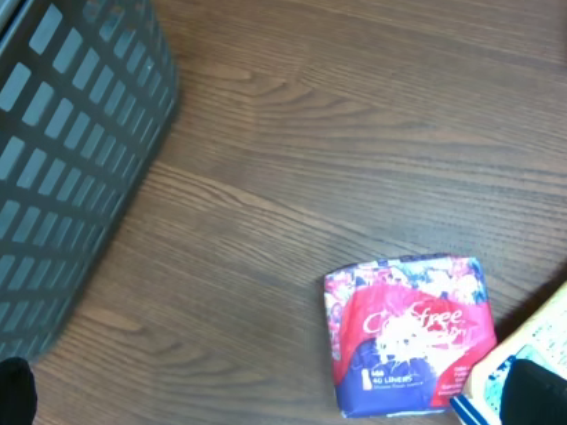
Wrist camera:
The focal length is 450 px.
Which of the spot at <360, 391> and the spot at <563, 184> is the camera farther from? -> The spot at <563, 184>.
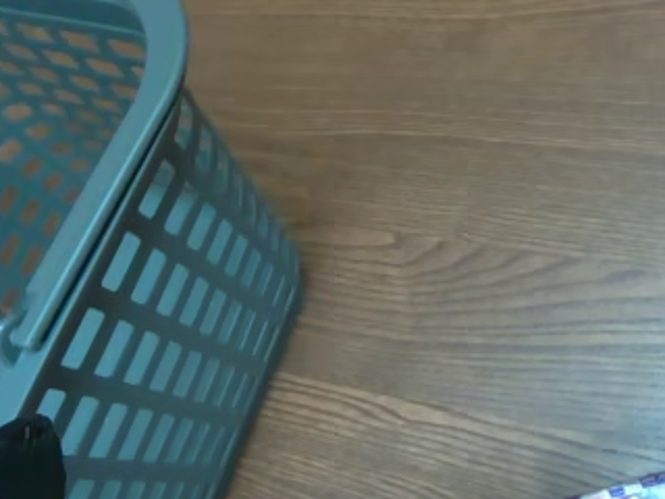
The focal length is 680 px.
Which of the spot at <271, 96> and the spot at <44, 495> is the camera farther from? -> The spot at <271, 96>.
